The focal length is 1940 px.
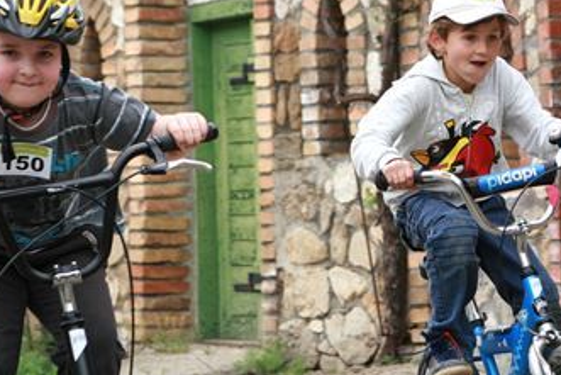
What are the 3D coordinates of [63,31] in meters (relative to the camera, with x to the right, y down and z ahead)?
(-0.62, -0.45, 5.60)

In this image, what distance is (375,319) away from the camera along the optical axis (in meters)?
12.9

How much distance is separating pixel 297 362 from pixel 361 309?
0.64m

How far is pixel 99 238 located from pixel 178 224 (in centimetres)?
1018

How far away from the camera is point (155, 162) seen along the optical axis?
567 cm

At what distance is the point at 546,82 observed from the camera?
1060cm

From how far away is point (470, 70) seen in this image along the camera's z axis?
7007 millimetres

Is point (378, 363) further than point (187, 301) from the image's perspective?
No

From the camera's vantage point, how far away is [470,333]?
6989mm

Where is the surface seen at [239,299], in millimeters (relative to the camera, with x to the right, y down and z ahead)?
(-325, 894, 15554)

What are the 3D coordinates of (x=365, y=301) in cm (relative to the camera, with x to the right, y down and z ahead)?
(57, 76, 1298)

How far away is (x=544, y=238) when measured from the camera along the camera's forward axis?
35.6 feet

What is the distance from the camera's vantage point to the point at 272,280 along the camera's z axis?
14.0m

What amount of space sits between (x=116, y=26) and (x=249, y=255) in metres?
2.33

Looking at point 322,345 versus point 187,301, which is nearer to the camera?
point 322,345

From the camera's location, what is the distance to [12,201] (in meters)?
5.75

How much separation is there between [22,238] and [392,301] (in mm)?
7108

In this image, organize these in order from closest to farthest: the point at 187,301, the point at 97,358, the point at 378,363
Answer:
the point at 97,358 → the point at 378,363 → the point at 187,301

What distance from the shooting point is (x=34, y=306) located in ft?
19.3

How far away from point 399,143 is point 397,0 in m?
5.76

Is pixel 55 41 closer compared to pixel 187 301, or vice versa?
pixel 55 41

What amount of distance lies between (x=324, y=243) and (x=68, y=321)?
25.9 ft

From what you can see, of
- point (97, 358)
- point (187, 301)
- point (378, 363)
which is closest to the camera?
point (97, 358)
